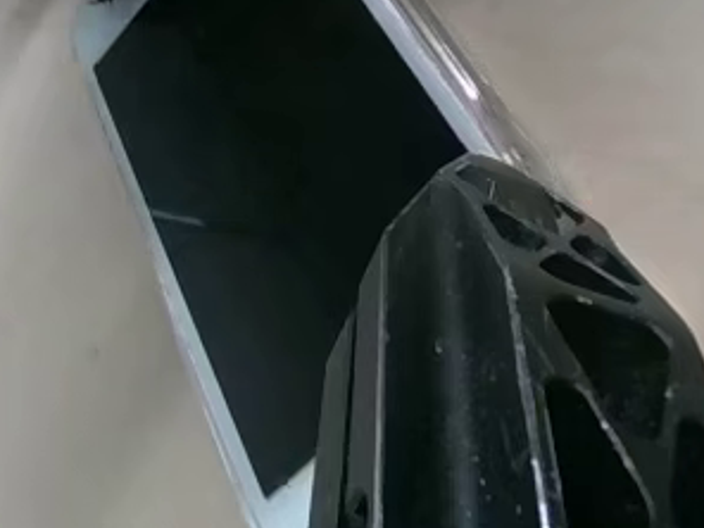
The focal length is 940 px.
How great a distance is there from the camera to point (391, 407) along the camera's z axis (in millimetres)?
66

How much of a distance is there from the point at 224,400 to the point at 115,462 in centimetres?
3.8

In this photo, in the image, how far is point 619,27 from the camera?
0.116 meters

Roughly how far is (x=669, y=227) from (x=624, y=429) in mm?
50

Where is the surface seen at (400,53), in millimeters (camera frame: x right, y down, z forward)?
(7, -29, 129)

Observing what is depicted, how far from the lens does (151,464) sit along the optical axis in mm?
158

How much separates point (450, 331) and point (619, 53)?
0.205ft

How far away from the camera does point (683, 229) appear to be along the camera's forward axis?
0.346 feet

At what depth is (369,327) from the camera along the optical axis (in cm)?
7.6

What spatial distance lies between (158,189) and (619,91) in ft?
0.261

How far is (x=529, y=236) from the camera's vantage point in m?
0.080

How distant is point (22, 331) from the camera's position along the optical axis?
0.643 ft

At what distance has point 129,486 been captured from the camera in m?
0.160

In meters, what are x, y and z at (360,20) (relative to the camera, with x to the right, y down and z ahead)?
(0.001, -0.036, 0.135)

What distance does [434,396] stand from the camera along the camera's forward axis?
0.065 m

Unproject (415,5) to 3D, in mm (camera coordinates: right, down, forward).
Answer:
(9, -37, 132)

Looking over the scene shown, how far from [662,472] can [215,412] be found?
8.6cm
